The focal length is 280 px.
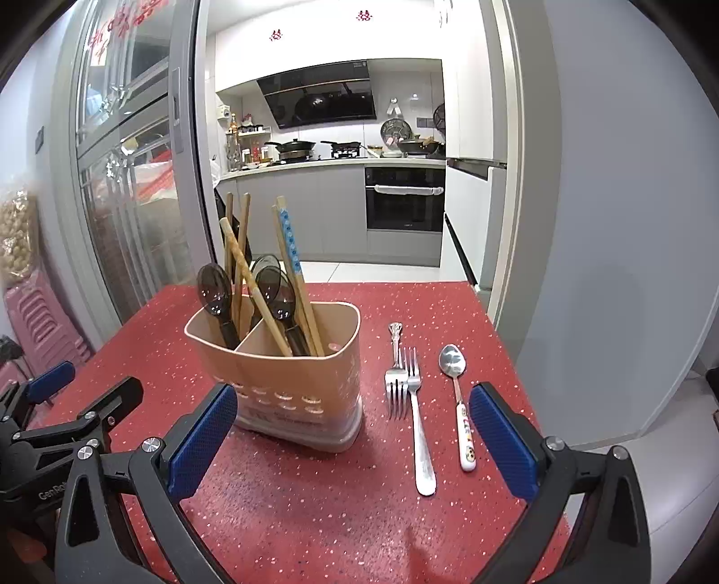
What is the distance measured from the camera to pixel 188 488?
0.201ft

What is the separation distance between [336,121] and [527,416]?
244.9cm

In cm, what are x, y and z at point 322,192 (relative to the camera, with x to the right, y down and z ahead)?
(-21.4, -81.9, 185.7)

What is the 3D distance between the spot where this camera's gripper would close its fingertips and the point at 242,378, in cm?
13.2

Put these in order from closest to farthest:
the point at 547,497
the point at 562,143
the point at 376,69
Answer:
the point at 547,497 → the point at 562,143 → the point at 376,69

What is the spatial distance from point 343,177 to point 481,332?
167.3cm

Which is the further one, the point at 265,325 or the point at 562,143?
the point at 562,143

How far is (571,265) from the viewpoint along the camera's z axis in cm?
36.0

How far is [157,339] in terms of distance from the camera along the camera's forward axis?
428mm

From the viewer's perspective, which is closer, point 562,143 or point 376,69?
point 562,143

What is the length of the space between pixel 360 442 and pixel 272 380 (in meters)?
0.12

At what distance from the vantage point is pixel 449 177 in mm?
1100

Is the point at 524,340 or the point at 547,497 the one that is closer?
the point at 547,497

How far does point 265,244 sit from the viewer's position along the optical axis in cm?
218.1

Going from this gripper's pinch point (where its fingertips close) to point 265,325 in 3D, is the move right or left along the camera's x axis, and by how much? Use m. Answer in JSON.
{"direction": "left", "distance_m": 0.080}

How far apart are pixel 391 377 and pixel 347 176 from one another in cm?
174.4

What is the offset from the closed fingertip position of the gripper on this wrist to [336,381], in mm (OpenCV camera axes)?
(-13, 20, 74)

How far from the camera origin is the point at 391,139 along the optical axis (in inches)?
77.08

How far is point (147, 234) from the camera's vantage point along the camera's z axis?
654 mm

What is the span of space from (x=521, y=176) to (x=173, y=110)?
701mm

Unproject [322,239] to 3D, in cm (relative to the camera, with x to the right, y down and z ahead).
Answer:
(-22.4, -51.3, 205.3)

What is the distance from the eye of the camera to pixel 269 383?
0.21 m

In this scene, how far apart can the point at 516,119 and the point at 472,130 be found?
0.35 m

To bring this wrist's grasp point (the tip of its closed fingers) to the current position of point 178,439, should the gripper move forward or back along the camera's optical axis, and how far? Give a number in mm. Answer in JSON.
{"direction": "back", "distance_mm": 61}

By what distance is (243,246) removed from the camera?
258 mm

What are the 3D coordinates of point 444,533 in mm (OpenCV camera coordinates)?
(79, 194, 168)

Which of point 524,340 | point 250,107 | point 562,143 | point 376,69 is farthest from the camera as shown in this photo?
point 250,107
